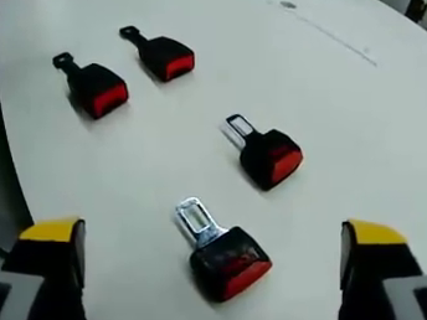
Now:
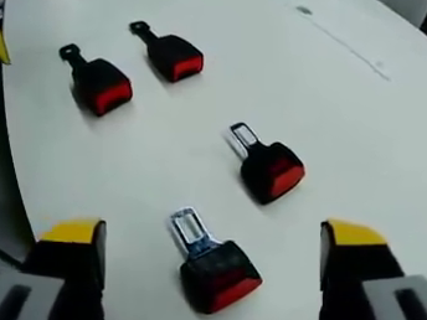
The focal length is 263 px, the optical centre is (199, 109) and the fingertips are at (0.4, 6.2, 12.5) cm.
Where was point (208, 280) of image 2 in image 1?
[219, 268]
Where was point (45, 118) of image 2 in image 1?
[43, 124]
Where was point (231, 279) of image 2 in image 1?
[241, 265]
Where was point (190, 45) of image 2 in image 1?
[181, 44]
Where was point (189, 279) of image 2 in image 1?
[199, 268]
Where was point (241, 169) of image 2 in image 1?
[240, 158]
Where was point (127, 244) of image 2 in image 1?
[133, 238]
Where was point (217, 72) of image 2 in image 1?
[208, 69]
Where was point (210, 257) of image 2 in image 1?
[218, 244]
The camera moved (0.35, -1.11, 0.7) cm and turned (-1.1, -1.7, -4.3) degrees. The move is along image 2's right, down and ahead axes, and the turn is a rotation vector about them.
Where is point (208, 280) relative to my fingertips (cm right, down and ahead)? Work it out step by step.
Same point in image 1: (219, 268)
Lens distortion: too large to triangulate
Estimated depth ~ 15.2 cm
Right of the camera ~ 0.6 cm
Down from the camera ~ 11.7 cm
From the fingertips = (right, down, depth) - fingertips = (0.6, 11.7, 15.2) - (0.4, 6.2, 12.5) = (0.2, 5.5, 2.7) cm
Is that point where the fingertips would close? no
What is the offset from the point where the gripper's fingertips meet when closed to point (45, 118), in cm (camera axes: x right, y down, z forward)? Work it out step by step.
Same point in image 1: (43, 124)
Lens distortion: large, but it mostly cancels out here
Corrected for the turn = (43, 124) rotated by (1.1, 1.7, 4.3) degrees = (53, 107)
Shift in y = 107 - 118 = -11 px
Pixels from centre = 107 - 109 = -2 px
Depth = (focal length * move down - pixels from centre * move ahead) / shift = (263 * (-1.11) - (-2) * 0.7) / (-11) = (-291.93 - (-1.4)) / (-11) = -290.53 / (-11) = 26.4 cm
Right of the camera ~ -17.6 cm
Down from the camera ~ 1.1 cm
From the fingertips = (right, down, depth) - fingertips = (-17.6, 1.1, 26.4) - (0.4, 6.2, 12.5) = (-18.0, -5.1, 13.9) cm
Is that point where the fingertips would close? no
